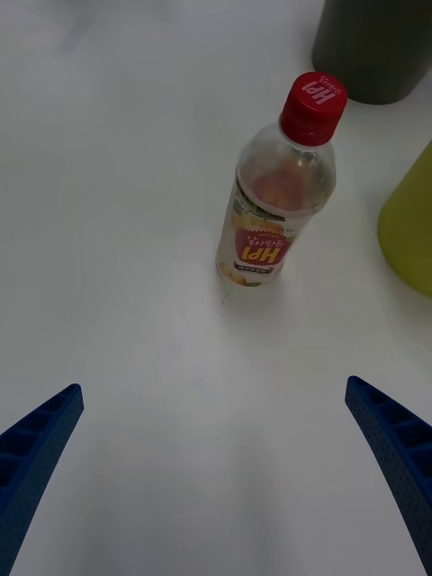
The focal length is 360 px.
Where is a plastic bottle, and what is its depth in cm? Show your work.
Position in the image: (275, 193)
Endpoints: (240, 159), (326, 202)
Size in the image = √((326 − 240)² + (202 − 159)²) = 96 px
Physical size ≈ 6.2 cm
Depth = focal length × physical size ÷ size in the image = 360 × 6.2 ÷ 96 = 23.2 cm
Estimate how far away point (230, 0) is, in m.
0.520
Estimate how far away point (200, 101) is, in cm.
43.8
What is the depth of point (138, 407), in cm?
29.7
